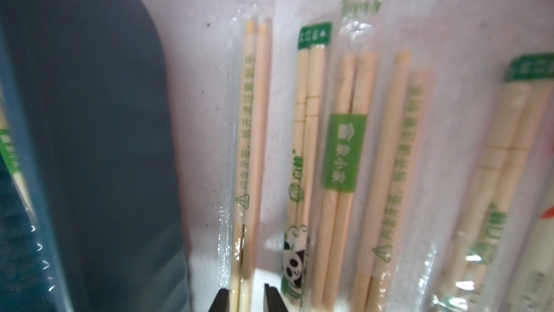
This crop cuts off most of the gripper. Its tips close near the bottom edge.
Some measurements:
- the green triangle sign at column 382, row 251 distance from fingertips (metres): 0.059
